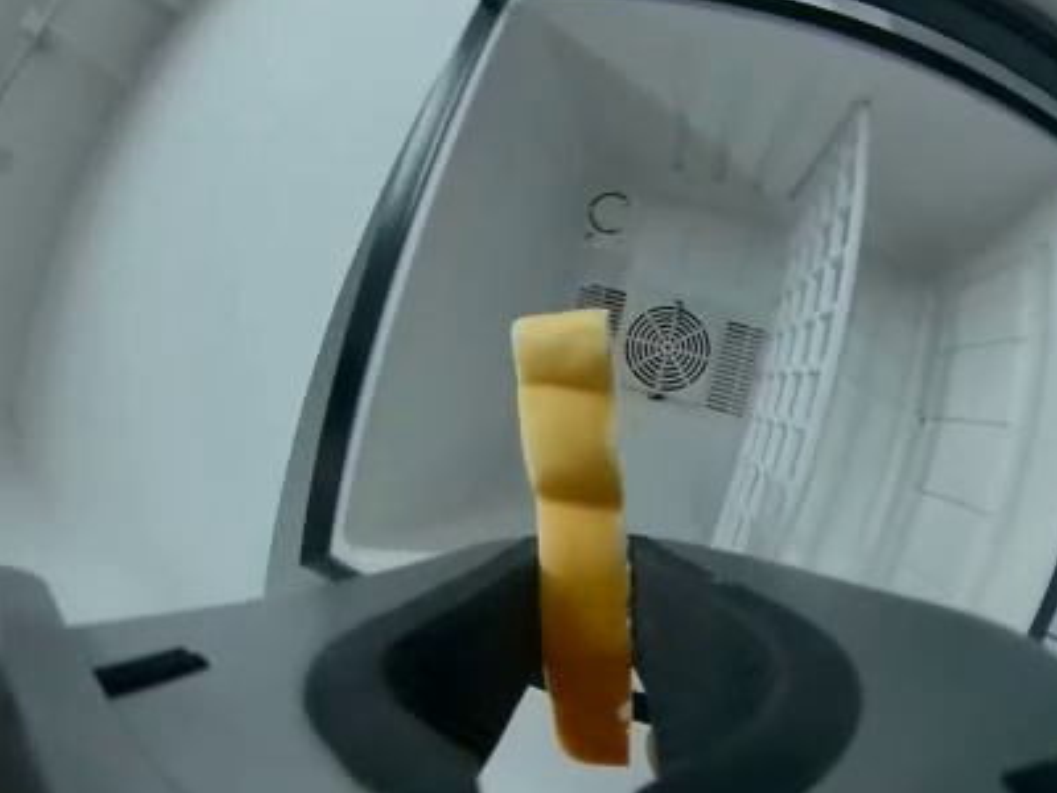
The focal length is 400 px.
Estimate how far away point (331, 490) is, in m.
0.20
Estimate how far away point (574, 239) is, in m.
0.40
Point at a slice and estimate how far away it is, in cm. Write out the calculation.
Position in the image: (580, 553)
Edge pixels: (537, 542), (624, 535)
Size in pixels = √((624 − 537)² + (542 − 535)²) = 87 px
Actual size ≈ 2.3 cm
Depth = focal length × actual size / size in pixels = 400 × 2.3 / 87 = 10.6 cm
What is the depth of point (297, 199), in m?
0.49
